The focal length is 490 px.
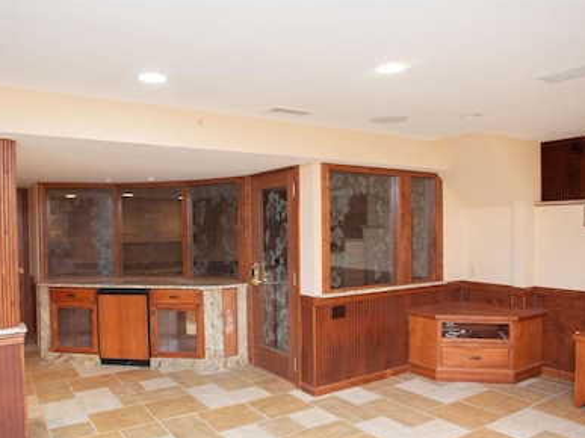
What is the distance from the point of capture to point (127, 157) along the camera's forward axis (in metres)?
4.09

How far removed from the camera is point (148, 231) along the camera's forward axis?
6225 millimetres

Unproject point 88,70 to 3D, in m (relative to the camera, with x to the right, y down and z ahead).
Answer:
(-1.13, -0.82, 2.75)

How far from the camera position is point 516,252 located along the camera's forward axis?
5.21 m

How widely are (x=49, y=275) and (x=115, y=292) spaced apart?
3.94 ft

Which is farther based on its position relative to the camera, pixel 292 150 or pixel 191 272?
pixel 191 272

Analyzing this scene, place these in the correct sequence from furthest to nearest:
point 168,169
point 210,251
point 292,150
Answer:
point 210,251
point 168,169
point 292,150

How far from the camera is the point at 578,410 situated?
404cm

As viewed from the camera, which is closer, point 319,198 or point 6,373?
point 6,373

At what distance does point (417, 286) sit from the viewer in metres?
5.29

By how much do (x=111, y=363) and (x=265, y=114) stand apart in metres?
3.54

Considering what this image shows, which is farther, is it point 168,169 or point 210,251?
point 210,251

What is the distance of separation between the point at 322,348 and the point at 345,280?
28.0 inches

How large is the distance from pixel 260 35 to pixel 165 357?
4.17m

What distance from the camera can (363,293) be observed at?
4.83 meters

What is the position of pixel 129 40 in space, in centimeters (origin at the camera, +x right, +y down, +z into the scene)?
(-76, -83, 233)

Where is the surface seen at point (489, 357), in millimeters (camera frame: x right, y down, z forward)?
(1946, 1375, 4793)

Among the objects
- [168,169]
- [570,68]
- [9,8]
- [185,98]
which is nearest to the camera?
[9,8]

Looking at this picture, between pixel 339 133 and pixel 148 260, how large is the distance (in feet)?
10.3

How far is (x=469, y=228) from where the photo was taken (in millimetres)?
5692

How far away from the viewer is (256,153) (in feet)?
13.1

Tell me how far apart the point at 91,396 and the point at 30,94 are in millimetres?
2814

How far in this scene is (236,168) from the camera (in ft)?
16.1
